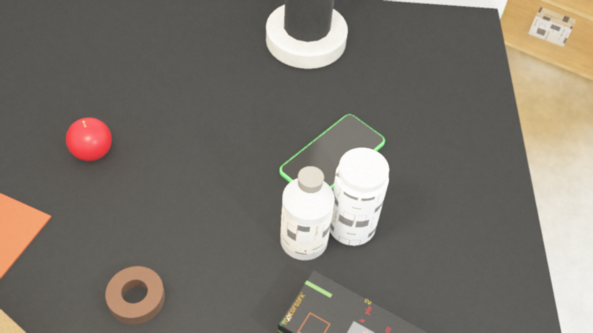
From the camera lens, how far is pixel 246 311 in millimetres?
829

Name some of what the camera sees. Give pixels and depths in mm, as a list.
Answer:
- phone (333, 148): 980 mm
- jar (358, 195): 798 mm
- bottle (306, 215): 796 mm

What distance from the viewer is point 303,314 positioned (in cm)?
78.7

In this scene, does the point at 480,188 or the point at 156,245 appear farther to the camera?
the point at 480,188

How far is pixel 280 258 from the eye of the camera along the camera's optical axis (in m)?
0.876

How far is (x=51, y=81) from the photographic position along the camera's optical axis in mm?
1044

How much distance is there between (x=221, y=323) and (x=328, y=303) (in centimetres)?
13.4

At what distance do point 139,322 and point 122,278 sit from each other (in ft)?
0.191

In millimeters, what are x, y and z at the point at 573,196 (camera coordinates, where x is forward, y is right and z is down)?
(1958, 803, 87)

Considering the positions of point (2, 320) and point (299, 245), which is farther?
point (299, 245)

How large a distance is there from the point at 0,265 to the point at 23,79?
329mm

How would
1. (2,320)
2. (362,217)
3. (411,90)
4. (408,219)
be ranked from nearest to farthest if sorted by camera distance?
(2,320), (362,217), (408,219), (411,90)

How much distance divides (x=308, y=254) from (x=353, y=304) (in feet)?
0.327

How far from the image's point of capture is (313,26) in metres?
1.050

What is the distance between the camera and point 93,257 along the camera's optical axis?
0.864 metres

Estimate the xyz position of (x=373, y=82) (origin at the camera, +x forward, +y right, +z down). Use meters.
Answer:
(1.075, 0.123, -0.133)

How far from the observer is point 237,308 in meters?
0.831

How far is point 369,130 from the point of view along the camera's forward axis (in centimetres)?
100.4
